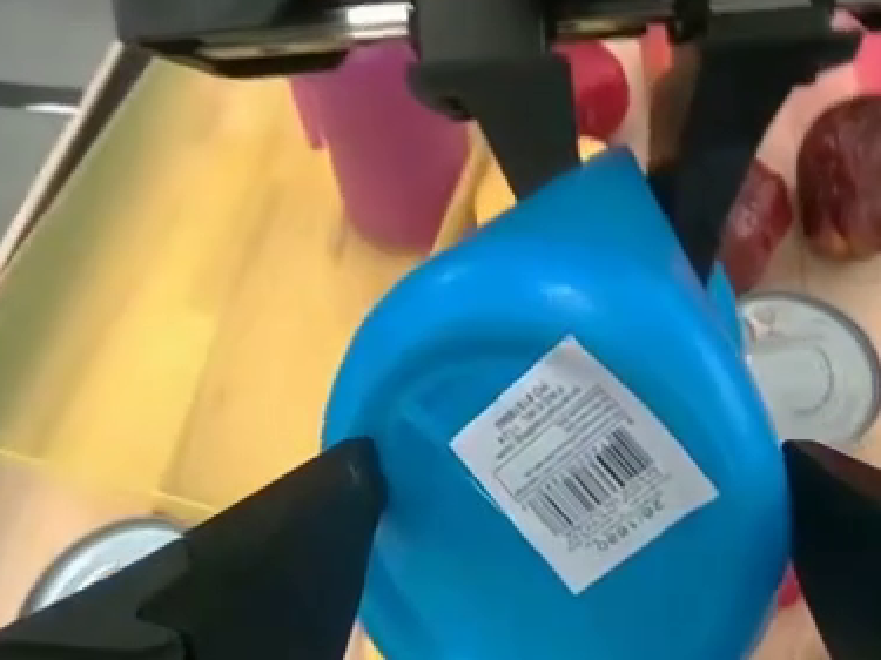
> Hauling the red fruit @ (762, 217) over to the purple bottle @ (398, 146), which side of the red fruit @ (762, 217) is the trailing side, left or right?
Right
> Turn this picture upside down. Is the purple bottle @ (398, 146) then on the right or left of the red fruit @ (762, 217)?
Right
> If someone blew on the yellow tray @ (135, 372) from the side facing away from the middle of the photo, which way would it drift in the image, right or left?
Right
